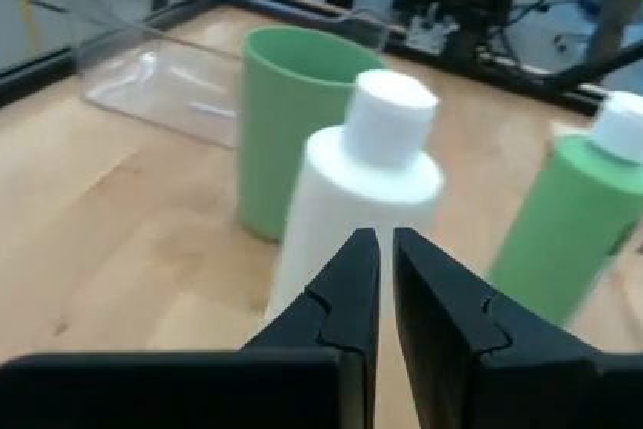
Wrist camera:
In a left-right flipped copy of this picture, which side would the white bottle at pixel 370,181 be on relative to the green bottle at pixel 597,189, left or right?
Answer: right
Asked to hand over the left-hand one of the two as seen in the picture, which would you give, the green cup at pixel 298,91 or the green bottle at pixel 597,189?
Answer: the green cup
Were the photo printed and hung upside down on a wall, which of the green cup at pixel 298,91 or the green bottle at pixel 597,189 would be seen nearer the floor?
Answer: the green cup
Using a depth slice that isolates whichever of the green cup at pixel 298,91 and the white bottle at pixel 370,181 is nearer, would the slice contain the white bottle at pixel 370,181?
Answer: yes
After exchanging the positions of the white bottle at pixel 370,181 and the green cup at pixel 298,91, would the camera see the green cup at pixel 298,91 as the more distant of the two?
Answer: no
